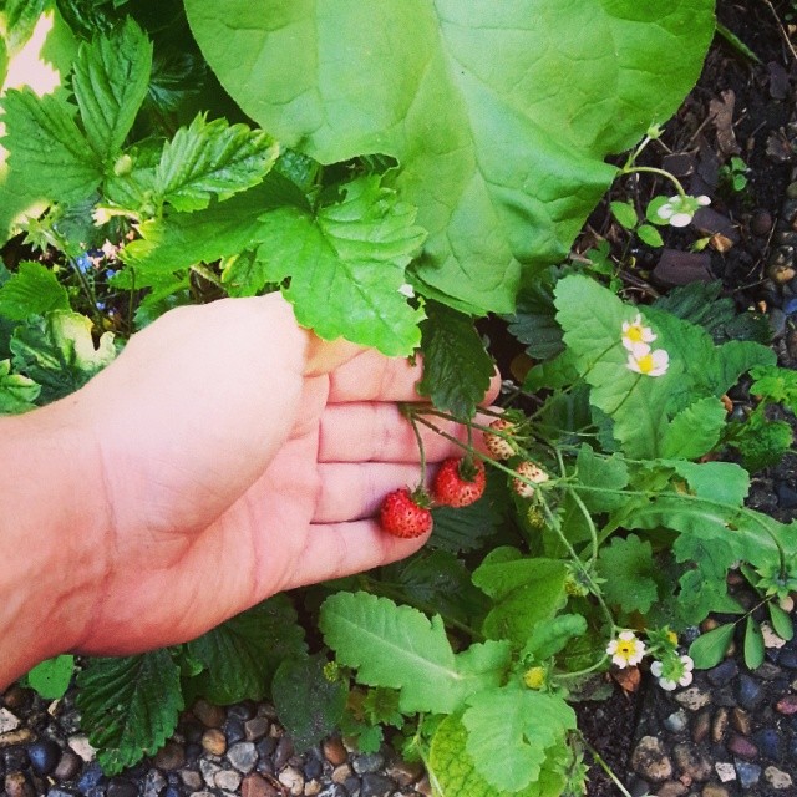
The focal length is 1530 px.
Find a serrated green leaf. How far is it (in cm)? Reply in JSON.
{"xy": [409, 653], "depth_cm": 59.9}
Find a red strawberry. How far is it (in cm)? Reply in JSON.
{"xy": [405, 514], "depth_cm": 60.4}
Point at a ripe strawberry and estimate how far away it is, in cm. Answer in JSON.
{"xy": [460, 482], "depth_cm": 61.2}
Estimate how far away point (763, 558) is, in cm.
60.7
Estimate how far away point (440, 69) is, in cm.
52.5
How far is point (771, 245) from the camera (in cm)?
74.9
